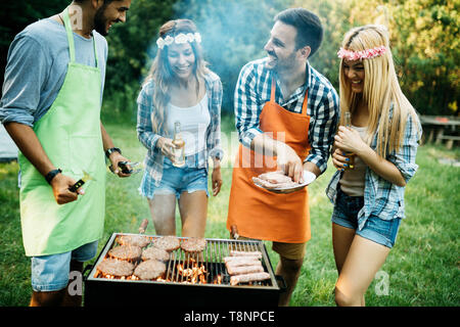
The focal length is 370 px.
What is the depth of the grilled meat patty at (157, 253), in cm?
238.9
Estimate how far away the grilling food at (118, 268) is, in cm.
214.8
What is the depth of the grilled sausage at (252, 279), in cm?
216.6
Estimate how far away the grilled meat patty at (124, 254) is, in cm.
235.5
